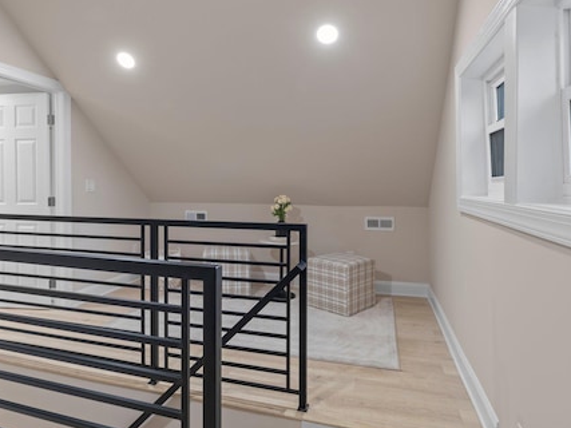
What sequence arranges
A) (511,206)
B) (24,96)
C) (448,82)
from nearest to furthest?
(511,206), (448,82), (24,96)

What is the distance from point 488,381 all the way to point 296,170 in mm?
2580

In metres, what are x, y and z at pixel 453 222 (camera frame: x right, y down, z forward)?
(1.12, 0.05, 3.01)

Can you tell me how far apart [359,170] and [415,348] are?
1.69 metres

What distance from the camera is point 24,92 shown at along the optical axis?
3.90 metres

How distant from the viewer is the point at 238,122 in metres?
3.81

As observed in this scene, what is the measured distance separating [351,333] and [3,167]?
3.43 metres

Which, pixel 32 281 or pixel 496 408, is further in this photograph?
pixel 32 281

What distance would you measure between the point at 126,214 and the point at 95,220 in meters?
2.12

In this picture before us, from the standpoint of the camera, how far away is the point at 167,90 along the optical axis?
3651mm

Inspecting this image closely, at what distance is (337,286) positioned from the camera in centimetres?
382

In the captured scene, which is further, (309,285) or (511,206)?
(309,285)

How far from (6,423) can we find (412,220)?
3793 mm

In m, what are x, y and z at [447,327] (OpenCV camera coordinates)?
(1.15, 0.81, 3.26)

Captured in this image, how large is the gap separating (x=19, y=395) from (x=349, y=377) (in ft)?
7.04

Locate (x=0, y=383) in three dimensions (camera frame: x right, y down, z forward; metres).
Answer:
(-1.90, 1.13, 2.80)

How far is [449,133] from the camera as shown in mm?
3168

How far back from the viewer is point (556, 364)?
134cm

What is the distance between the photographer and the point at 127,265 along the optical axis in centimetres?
114

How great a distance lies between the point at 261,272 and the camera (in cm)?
472

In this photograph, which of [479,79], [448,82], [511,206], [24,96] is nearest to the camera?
[511,206]

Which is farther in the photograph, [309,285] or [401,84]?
[309,285]

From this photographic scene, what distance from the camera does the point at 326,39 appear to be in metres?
3.04
